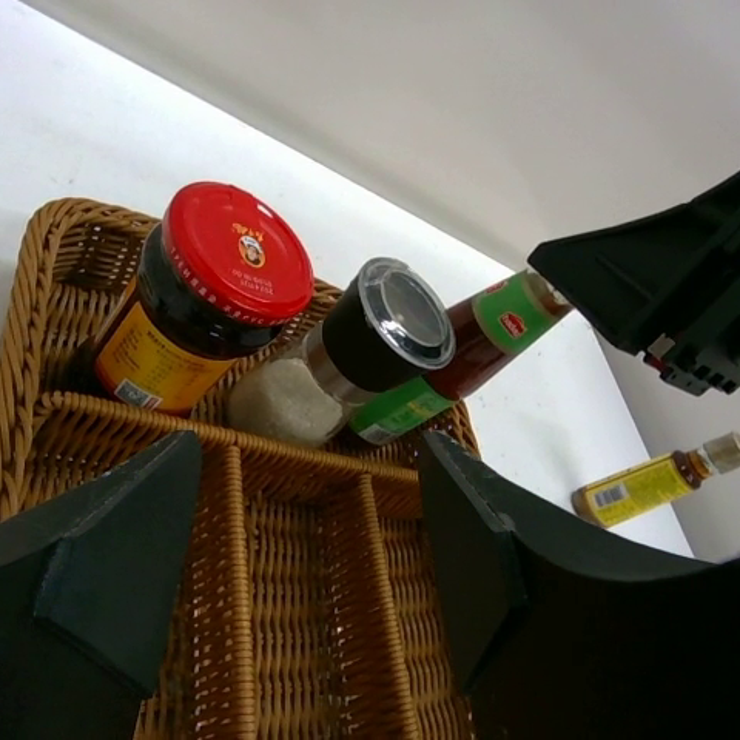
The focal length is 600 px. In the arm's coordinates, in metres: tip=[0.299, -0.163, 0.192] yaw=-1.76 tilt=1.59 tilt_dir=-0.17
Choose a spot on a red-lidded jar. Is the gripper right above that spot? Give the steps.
Red-lidded jar: at (224, 270)
Spot straight below the gripper: (61, 634)
Error right in the picture ≈ -0.015 m (measured in the arm's xy plane; from this camera angle, the point appears right of the landing spot)
Error up in the picture ≈ 0.090 m
Picture right, in the arm's axes = (cos(yaw), sin(yaw)) = (cos(-1.76), sin(-1.76)) = (-0.188, -0.982)
Picture up, in the arm's axes = (-sin(yaw), cos(yaw)) = (0.982, -0.188)
Move = error right × picture right + error up × picture up = -0.015 × (-0.188, -0.982) + 0.090 × (0.982, -0.188) = (0.091, -0.002) m
Target = tip + move = (0.299, -0.163) + (0.091, -0.002) = (0.390, -0.165) m
Distance to move = √(0.091² + (-0.002)²) = 0.091 m
Lined up (within 0.02 m)? 0.091 ≥ 0.02, so no
